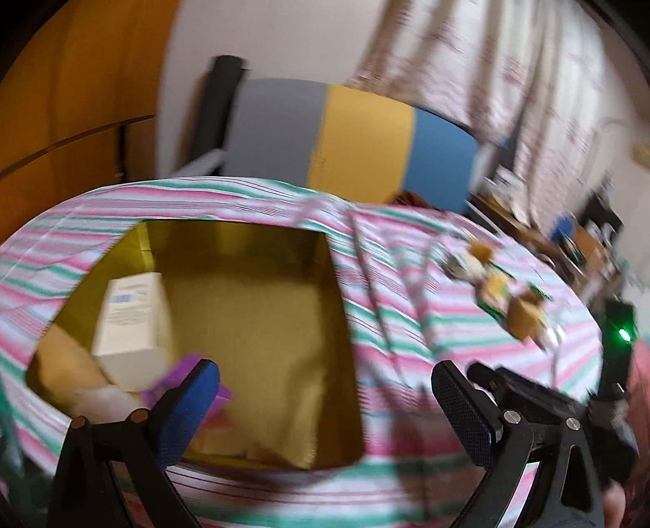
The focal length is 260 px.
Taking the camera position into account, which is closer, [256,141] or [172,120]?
[256,141]

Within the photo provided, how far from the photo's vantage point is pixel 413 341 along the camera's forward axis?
262 millimetres

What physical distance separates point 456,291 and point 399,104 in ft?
3.07

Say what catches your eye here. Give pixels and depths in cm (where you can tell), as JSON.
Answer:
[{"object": "gold box", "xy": [244, 233], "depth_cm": 31.8}, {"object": "purple packet", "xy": [182, 370]}, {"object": "white carton", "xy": [132, 312], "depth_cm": 15.6}, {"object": "striped tablecloth", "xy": [409, 328], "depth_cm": 27.9}]

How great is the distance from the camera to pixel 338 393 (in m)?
0.19

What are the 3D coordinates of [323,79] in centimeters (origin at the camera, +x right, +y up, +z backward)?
(-0.7, 89.2, -98.7)

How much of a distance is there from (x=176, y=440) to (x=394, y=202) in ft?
2.69

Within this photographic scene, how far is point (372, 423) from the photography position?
17.5cm

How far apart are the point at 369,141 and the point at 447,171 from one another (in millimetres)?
388

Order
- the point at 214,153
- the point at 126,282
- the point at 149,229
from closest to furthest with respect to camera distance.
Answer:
the point at 126,282 → the point at 149,229 → the point at 214,153

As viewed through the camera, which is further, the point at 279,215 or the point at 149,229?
the point at 279,215

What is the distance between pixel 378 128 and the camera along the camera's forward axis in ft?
3.04

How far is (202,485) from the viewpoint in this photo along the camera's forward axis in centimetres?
10.8

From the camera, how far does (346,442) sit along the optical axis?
5.88 inches

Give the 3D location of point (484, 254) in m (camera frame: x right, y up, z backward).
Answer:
(0.307, 0.024, -0.422)

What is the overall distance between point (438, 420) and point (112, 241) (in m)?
0.48

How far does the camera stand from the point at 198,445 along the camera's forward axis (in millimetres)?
133

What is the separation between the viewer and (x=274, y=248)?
33.1 centimetres
